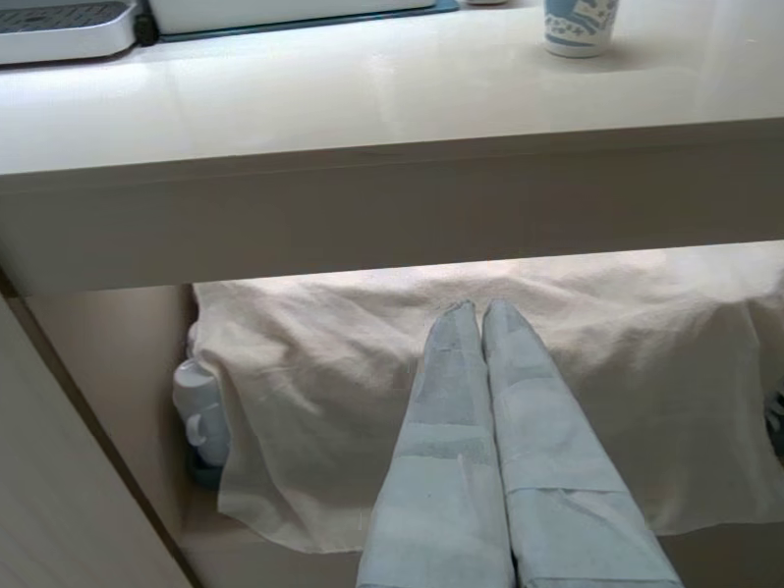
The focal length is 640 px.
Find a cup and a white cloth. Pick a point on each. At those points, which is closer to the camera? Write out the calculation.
Cup: at (575, 41), depth ≈ 51.8 cm
White cloth: at (666, 323), depth ≈ 72.3 cm
Compare the depths: 51.8 < 72.3
Closer: cup
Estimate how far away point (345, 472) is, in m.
0.787
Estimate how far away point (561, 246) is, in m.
0.488
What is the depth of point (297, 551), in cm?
76.5
